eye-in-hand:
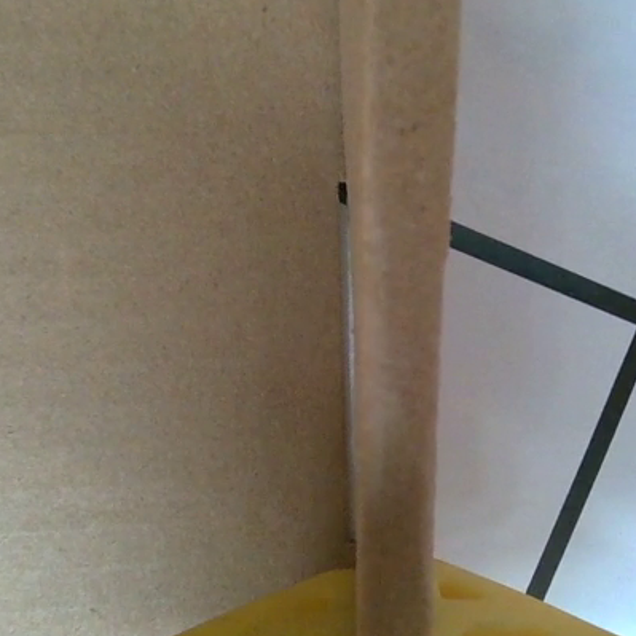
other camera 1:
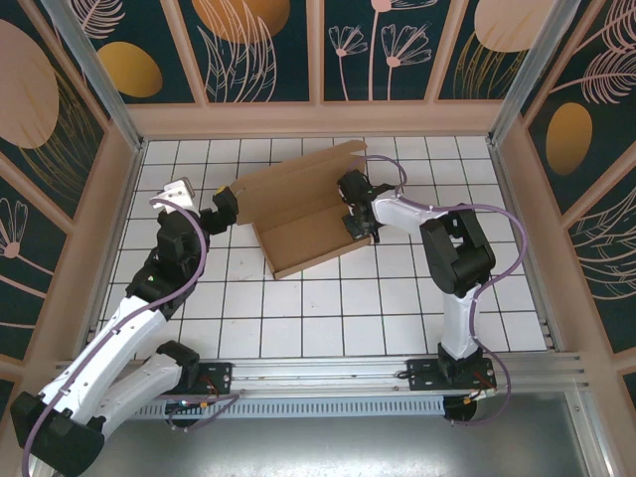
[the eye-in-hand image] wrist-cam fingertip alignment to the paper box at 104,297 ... 1.6 inches left; 1.6 inches up.
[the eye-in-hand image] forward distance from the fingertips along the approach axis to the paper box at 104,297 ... 0.7 inches.
